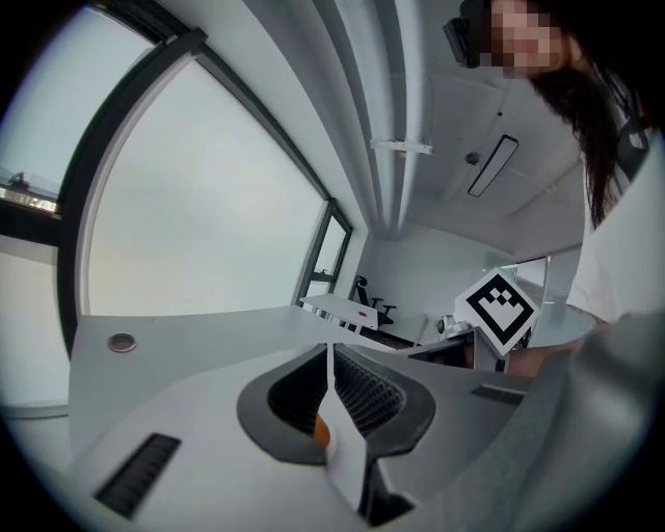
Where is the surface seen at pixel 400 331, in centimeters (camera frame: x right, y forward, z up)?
(123.3, 263.6, -120.9)

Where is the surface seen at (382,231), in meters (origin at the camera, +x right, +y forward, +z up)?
(0.843, 2.573, 0.602)

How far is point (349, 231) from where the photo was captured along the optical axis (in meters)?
2.21

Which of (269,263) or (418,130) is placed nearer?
(418,130)

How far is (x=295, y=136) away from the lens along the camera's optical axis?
793mm

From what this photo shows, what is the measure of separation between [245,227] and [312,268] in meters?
0.78

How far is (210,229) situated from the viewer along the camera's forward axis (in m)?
0.63

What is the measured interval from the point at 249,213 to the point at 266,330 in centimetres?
67.3

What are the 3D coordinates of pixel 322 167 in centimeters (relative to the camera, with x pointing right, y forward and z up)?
(-8.1, 106.0, 74.0)

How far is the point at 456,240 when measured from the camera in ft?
8.24

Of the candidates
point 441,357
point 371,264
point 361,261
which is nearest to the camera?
point 441,357

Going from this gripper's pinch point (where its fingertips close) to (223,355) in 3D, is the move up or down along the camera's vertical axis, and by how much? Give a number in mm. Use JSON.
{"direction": "down", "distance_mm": 152}

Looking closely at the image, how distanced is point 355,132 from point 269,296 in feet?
4.50

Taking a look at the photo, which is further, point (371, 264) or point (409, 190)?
point (371, 264)

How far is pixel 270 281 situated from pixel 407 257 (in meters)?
2.48

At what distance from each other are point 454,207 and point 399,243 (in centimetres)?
140.1

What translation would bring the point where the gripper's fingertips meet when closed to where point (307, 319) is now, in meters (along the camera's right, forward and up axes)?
(-0.133, 0.605, -0.199)

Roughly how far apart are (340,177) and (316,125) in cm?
47.9

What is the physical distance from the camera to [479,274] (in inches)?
90.99

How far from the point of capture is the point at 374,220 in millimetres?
2290

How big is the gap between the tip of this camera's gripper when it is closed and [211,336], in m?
0.42

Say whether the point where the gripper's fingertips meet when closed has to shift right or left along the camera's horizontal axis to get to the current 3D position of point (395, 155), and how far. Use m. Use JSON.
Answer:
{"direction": "right", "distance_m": 0.452}

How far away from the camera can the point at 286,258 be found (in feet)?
4.07

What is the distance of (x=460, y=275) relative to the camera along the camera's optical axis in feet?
7.96

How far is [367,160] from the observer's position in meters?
1.13

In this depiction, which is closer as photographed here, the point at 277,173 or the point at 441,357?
the point at 441,357

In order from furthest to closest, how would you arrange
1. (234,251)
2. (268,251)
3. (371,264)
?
(371,264) → (268,251) → (234,251)
